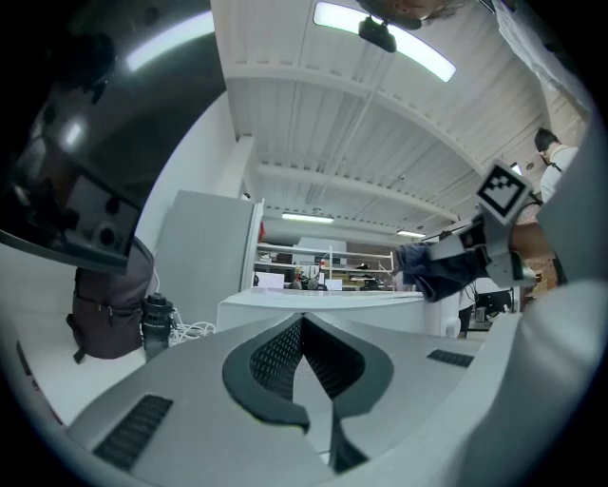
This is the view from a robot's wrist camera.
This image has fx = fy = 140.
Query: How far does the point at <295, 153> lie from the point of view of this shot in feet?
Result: 6.8
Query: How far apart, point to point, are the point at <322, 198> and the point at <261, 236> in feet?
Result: 8.3
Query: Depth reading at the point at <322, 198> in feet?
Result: 10.6
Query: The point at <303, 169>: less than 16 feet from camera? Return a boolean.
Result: true
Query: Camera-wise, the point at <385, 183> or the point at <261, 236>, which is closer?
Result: point at <261, 236>
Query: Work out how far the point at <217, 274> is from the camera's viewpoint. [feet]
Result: 2.2
